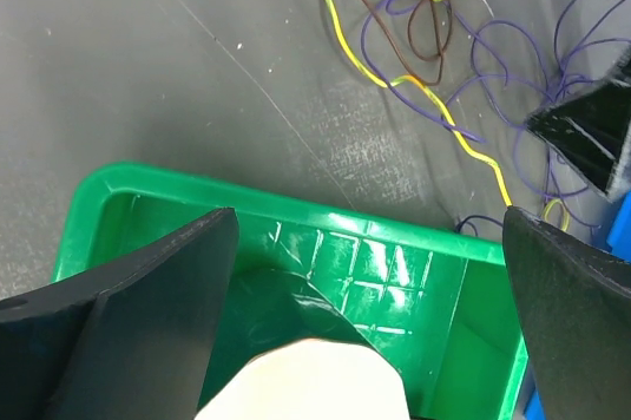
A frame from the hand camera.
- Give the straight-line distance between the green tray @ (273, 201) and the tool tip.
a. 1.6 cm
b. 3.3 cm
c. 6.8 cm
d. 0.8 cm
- c
